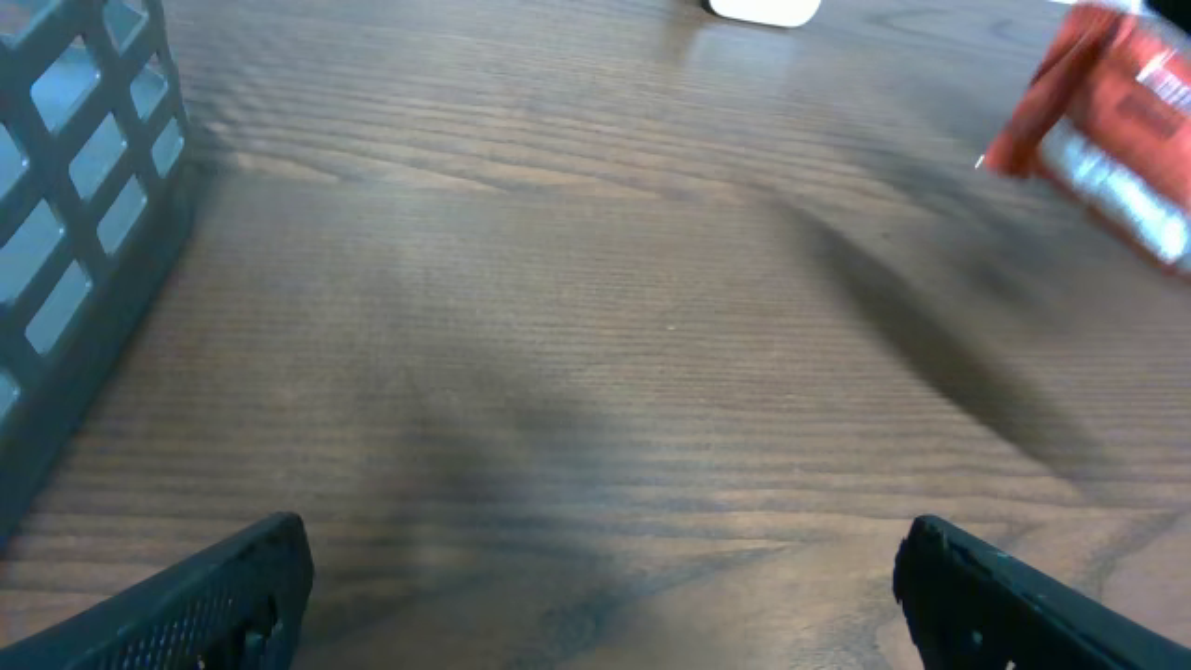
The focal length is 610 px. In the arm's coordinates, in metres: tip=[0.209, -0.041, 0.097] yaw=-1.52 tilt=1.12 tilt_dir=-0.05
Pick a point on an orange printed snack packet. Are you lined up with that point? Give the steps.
Orange printed snack packet: at (1082, 121)
Where the gripper would land if it went straight down: (522, 665)
Gap right in the image ≈ 0.168 m
Gap up in the image ≈ 0.155 m
Image right, in the arm's axes = (cos(yaw), sin(yaw)) = (cos(-1.52), sin(-1.52)) = (0.051, -0.999)
Image up, in the arm's axes = (-sin(yaw), cos(yaw)) = (0.999, 0.051)
Move = gap right × image right + gap up × image up = 0.168 × (0.051, -0.999) + 0.155 × (0.999, 0.051) = (0.163, -0.160) m
Target = tip + move = (0.209, -0.041) + (0.163, -0.160) = (0.372, -0.201) m
Length of the move = √(0.163² + (-0.160)²) = 0.228 m
Lined up (within 0.02 m)? 0.228 ≥ 0.02, so no
